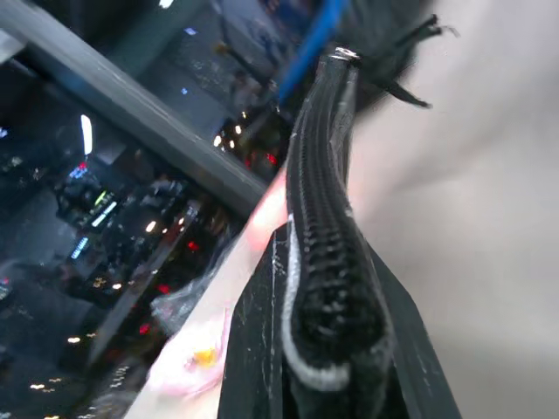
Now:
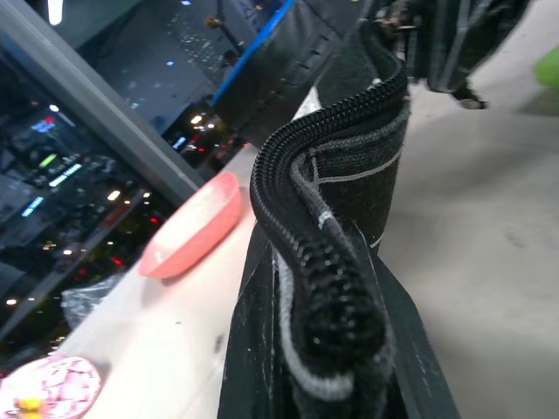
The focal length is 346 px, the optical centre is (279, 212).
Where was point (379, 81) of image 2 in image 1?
on the gripper
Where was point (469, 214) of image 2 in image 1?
out of view
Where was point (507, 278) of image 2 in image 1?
out of view
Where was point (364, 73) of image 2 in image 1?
on the gripper
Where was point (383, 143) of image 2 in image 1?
moved
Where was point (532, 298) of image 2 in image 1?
out of view
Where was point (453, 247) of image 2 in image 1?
out of view
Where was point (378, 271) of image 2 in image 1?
on the gripper
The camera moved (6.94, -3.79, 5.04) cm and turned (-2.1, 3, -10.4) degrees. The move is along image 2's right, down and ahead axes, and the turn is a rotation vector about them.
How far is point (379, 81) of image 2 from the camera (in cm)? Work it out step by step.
In image 1: it moves with the camera, so can't triangulate
Depth by eye ≈ 9.7 cm
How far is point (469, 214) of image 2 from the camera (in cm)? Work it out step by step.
In image 1: out of view, so can't triangulate
Depth by eye ≈ 15.3 cm
